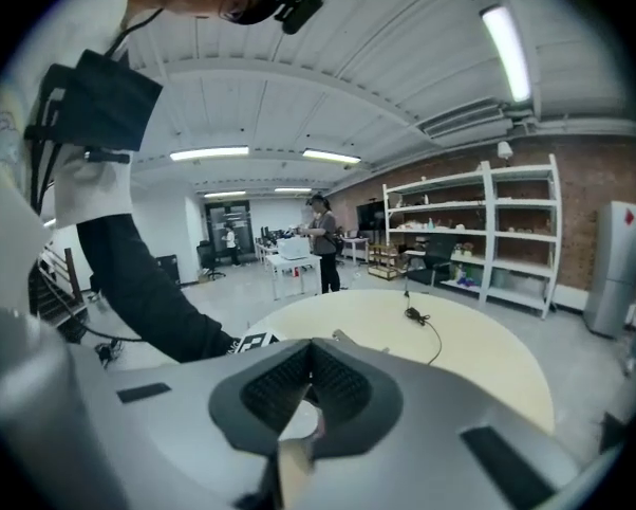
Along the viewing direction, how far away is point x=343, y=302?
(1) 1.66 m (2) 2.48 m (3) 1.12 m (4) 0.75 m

4

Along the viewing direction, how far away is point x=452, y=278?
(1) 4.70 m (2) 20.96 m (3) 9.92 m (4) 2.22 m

4

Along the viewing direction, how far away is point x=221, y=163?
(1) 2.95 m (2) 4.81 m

1

